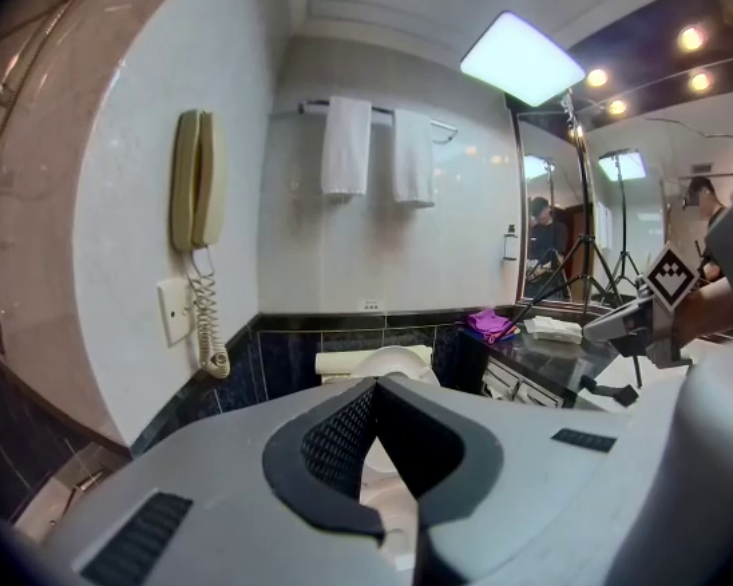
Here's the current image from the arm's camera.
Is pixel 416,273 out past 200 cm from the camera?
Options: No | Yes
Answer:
No
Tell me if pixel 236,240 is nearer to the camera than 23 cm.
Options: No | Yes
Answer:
No
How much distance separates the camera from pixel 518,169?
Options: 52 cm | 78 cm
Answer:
78 cm
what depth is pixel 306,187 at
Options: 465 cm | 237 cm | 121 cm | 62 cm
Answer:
62 cm
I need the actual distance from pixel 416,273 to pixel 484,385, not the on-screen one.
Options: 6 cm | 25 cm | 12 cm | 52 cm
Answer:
52 cm
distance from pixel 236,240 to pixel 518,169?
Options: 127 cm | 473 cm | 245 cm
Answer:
127 cm
